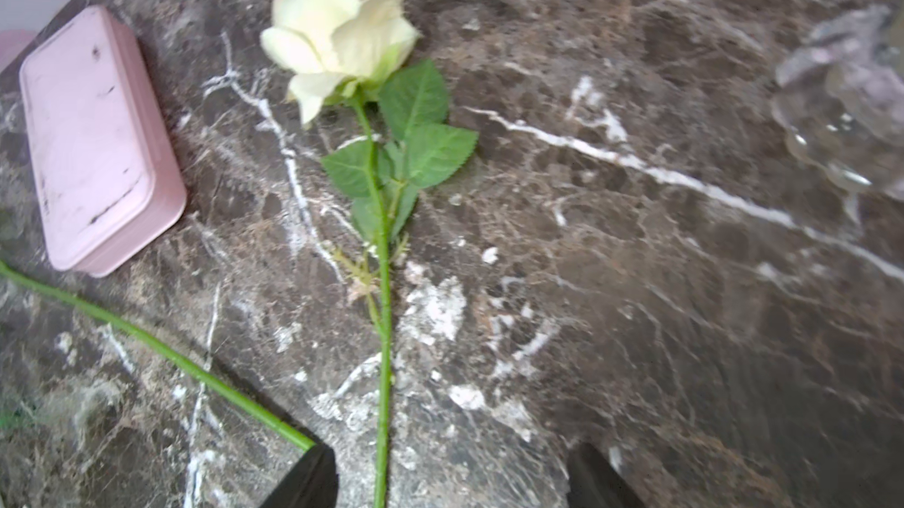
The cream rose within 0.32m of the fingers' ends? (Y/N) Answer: Y
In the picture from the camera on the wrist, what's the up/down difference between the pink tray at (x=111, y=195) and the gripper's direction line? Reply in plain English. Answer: Shift 0.014m up to line up.
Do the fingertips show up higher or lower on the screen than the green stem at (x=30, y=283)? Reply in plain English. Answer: In the 2D image, the fingertips appear lower than the green stem at (x=30, y=283).
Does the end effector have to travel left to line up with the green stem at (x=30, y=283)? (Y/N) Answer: Y
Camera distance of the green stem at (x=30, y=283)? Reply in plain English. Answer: 0.270m or so.
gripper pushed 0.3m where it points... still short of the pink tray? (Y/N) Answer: N
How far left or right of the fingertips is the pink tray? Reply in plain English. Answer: 0.214m left.
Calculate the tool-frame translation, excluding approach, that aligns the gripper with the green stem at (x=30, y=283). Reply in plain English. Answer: Shift 0.304m left and 0.050m down.
